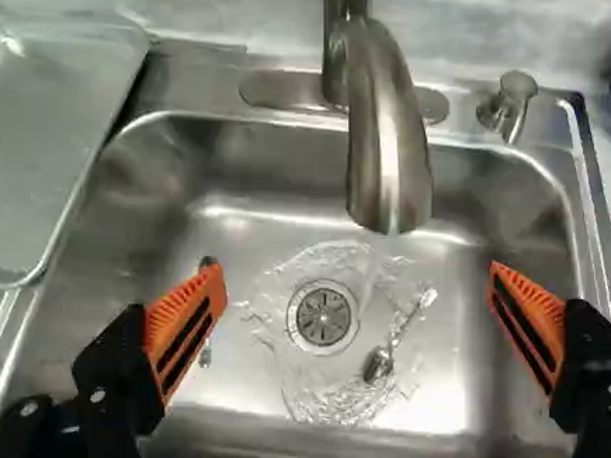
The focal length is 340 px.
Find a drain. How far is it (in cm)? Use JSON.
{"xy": [320, 321], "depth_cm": 53.3}
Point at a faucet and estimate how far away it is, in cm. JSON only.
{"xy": [367, 82], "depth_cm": 18.2}
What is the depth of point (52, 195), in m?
0.357
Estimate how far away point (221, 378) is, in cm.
49.2
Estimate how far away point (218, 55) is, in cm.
44.3
